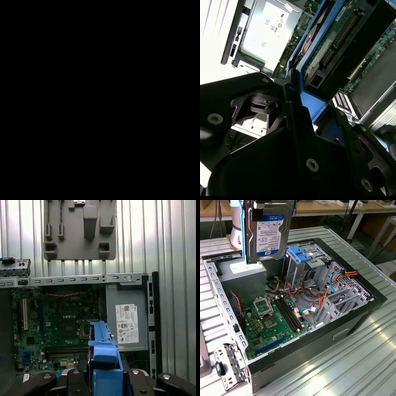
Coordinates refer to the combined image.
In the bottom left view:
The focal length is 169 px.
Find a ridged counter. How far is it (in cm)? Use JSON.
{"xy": [185, 255], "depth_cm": 49.6}
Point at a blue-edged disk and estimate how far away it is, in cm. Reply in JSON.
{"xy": [102, 347], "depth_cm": 12.9}
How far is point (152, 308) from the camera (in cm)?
32.4
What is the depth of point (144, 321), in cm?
33.4
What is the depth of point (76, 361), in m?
0.470
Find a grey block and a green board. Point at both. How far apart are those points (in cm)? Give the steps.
Grey block: pixel (79, 229), depth: about 48.1 cm
Green board: pixel (52, 327), depth: about 47.1 cm
Gap across the image: about 28.7 cm
Depth gap = 48.1 - 47.1 = 1.0 cm
Straight-line distance = sqrt(gap across the image^2 + depth gap^2) = sqrt(28.7^2 + 1.0^2) = 28.7 cm
